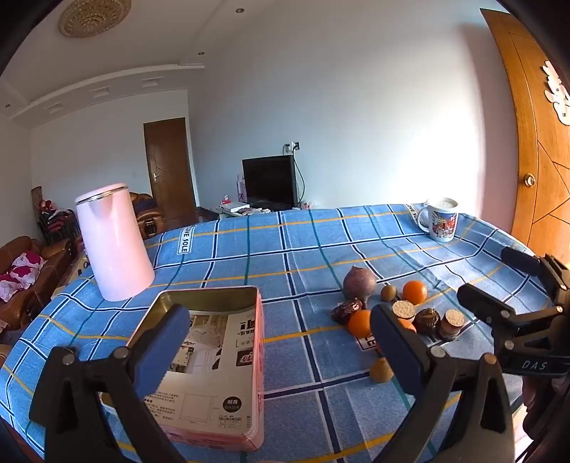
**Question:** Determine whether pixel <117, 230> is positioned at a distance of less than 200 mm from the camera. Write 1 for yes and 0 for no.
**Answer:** 0

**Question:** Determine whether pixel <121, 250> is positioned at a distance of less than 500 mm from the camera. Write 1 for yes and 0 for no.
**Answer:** 1

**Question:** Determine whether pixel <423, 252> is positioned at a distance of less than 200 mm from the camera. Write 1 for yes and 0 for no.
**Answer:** 0

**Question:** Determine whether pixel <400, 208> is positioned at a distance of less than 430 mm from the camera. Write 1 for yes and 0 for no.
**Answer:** 0

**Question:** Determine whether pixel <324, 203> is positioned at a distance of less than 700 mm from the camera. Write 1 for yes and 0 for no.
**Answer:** 0

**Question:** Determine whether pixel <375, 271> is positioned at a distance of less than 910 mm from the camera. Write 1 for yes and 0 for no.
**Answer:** 1

